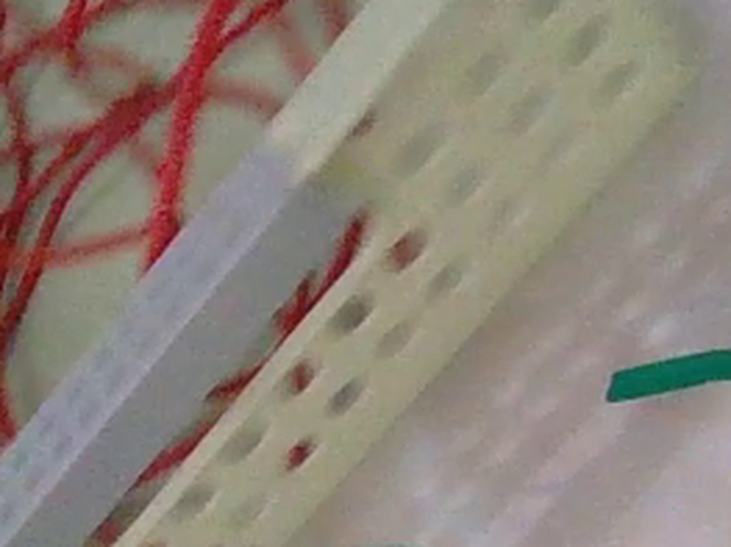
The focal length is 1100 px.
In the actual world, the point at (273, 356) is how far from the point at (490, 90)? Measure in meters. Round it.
Approximately 0.05 metres.
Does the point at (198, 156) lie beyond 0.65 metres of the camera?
No
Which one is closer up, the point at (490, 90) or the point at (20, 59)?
I'd say the point at (490, 90).
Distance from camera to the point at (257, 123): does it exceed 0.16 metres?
Yes
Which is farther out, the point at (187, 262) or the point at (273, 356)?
The point at (273, 356) is the farther one.
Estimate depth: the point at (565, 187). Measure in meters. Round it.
It's about 0.20 metres away.
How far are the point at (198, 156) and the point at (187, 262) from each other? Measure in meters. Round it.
Best guess: 0.13 metres.
